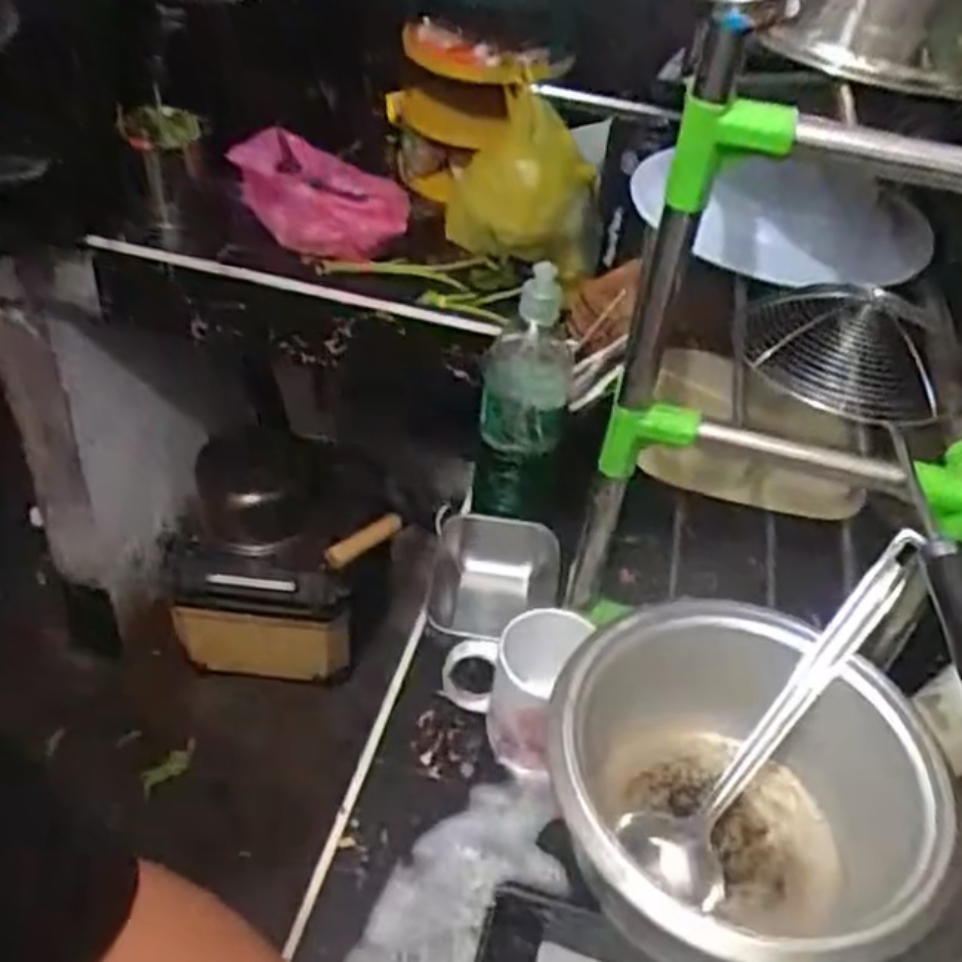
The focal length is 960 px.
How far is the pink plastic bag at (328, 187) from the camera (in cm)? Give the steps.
Endpoints: (227, 151), (403, 235)
Actual span ≈ 24.4 cm
Span in the image = √((403 − 227)² + (235 − 151)²) = 195 px
Depth = focal length × actual span ÷ span in the image = 960 × 24.4 ÷ 195 = 120.1 cm
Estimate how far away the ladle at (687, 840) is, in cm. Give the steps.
Endpoints: (925, 540), (624, 850)
Actual span ≈ 30.6 cm
Span in the image = √((925 − 624)² + (850 − 540)²) = 432 px
Depth = focal length × actual span ÷ span in the image = 960 × 30.6 ÷ 432 = 68.0 cm
